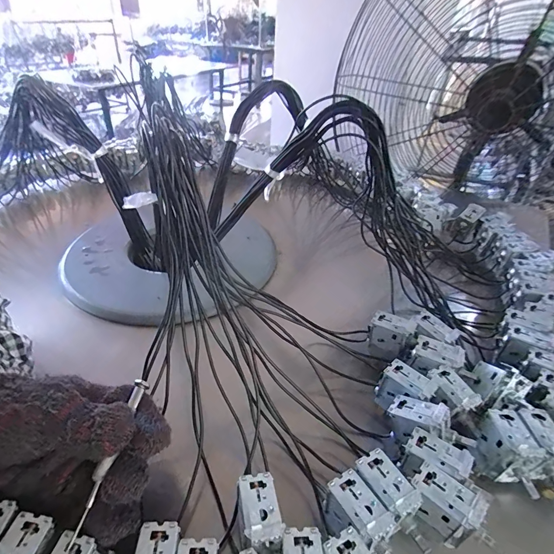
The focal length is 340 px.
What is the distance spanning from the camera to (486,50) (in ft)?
3.152

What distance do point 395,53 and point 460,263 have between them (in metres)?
0.675

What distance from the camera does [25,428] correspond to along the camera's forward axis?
0.631ft

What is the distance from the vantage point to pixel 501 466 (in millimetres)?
259

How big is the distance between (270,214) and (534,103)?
24.89 inches

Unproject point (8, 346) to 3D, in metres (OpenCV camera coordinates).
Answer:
(-0.219, 0.057, 0.259)

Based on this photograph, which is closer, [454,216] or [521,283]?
[521,283]

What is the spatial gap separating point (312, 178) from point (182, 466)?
0.637 m

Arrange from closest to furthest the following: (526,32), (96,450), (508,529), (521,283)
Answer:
(96,450) → (521,283) → (508,529) → (526,32)

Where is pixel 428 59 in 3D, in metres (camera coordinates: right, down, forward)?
(0.354, -0.514, 0.881)

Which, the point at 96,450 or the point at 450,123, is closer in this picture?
the point at 96,450

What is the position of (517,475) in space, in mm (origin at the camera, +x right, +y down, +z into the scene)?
(169, 142, 252)

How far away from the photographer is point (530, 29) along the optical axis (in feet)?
2.772

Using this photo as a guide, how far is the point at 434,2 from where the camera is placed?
33.76 inches

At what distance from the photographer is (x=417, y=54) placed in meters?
0.895

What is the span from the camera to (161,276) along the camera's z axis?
0.455 m

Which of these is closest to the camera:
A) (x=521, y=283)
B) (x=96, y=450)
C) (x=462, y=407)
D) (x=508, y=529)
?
(x=96, y=450)

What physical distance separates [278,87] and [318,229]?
290mm

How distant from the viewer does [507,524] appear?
19.58 inches

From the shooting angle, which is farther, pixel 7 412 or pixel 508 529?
pixel 508 529

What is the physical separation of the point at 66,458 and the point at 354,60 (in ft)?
3.755

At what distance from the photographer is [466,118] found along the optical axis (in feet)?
3.006

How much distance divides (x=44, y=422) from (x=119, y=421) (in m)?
0.048
